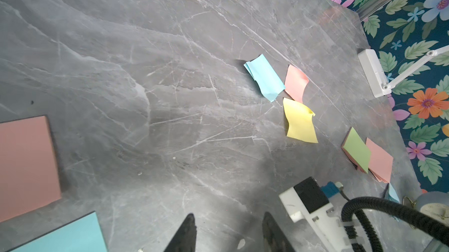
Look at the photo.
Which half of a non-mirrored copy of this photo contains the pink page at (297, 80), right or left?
right
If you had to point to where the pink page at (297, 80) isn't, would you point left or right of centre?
left
